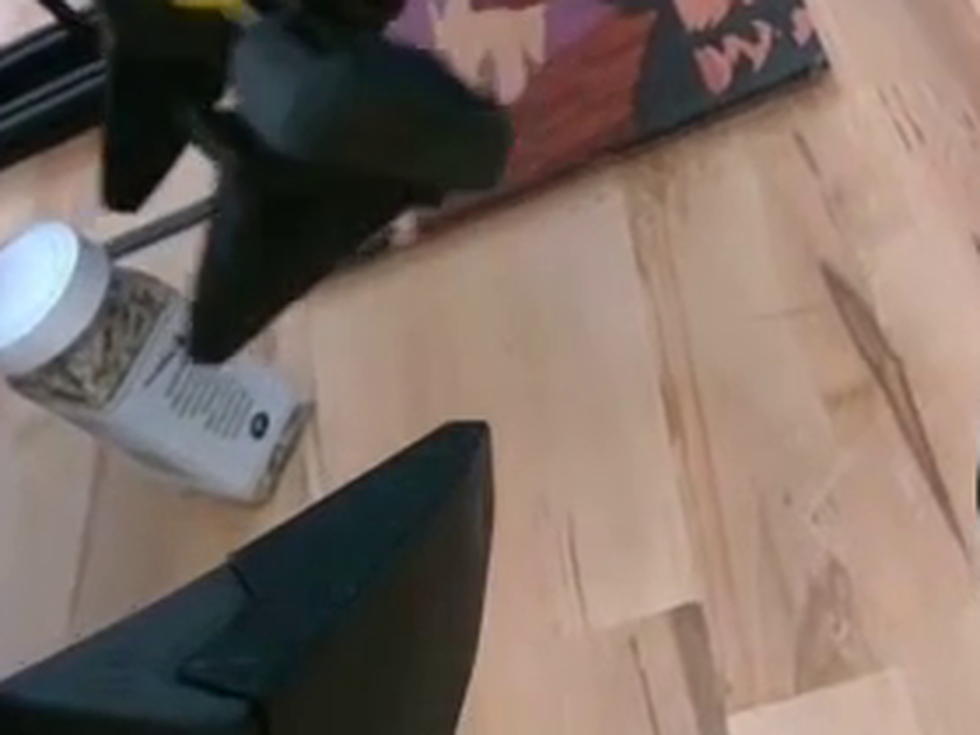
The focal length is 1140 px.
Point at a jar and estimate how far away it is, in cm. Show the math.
Pixel: (138, 351)
Edges: (90, 433), (176, 289)
Apparent span = √((176 − 90)² + (433 − 289)²) = 168 px
Real span ≈ 4.9 cm
Distance = focal length × real span / apparent span = 1140 × 4.9 / 168 = 33.2 cm
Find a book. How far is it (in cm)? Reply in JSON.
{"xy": [568, 15], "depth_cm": 44.2}
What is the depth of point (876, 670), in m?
0.276
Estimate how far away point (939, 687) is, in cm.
26.8
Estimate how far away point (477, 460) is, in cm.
9.5
